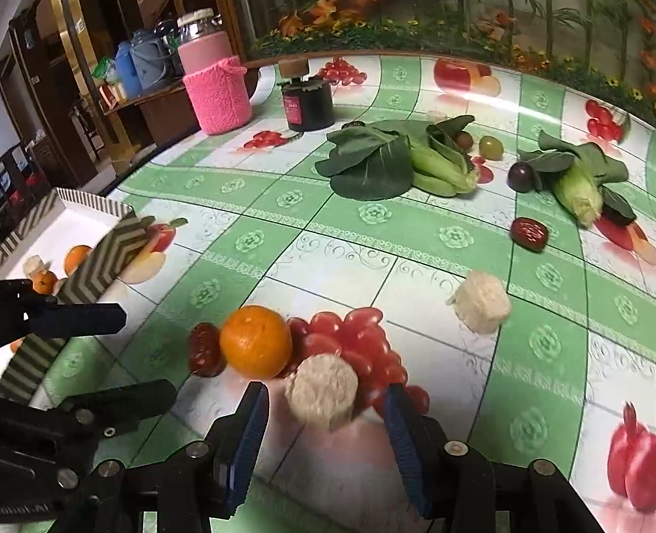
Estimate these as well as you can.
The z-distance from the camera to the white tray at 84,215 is 0.27 meters.
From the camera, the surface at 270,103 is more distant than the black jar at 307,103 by 0.14 meters.
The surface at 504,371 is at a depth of 0.12 meters.
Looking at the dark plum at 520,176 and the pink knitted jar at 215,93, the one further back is the pink knitted jar.
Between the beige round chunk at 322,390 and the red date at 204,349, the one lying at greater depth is the red date.
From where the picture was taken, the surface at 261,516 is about 0.09 meters away.
